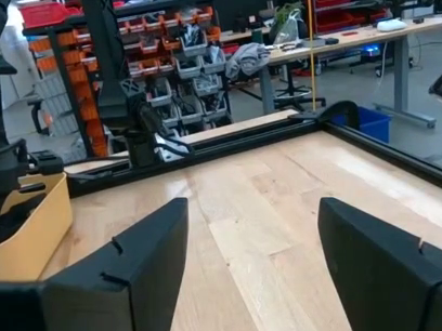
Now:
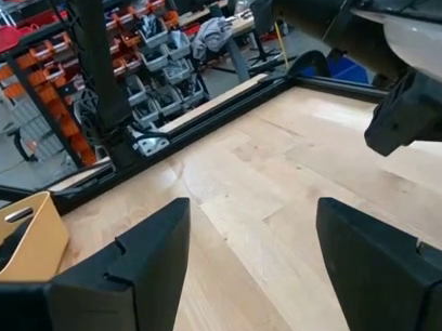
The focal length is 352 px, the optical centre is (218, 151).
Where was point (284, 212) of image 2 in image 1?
[291, 253]
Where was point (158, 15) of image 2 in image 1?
[202, 28]
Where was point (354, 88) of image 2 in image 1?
[382, 147]
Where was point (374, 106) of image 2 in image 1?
[398, 170]
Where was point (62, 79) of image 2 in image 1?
[94, 65]
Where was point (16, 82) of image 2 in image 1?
[51, 57]
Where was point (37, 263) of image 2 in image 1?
[39, 241]
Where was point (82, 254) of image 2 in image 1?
[83, 245]
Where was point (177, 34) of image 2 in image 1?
[215, 49]
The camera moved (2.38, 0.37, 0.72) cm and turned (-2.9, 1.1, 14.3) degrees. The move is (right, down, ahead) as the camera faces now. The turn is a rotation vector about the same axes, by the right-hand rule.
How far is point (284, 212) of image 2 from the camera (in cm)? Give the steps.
In image 1: (291, 253)
Lens distortion: small
Corrected for the turn = (291, 253) rotated by (2.9, -1.1, -14.3) degrees = (304, 214)
Parallax in x = 304 - 284 = 20 px
Pixels from centre = 304 - 218 = 86 px
Depth = (focal length * move right - pixels from centre * move ahead) / parallax = (352 * 2.38 - 86 * 0.72) / 20 = (837.76 - 61.92) / 20 = 775.84 / 20 = 38.8 cm
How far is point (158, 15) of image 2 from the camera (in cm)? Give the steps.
In image 1: (202, 28)
Lens distortion: small
Corrected for the turn = (202, 28) rotated by (2.9, -1.1, -14.3) degrees = (162, 16)
Parallax in x = 162 - 158 = 4 px, too small to triangulate
Estimated depth ~ 206.5 cm
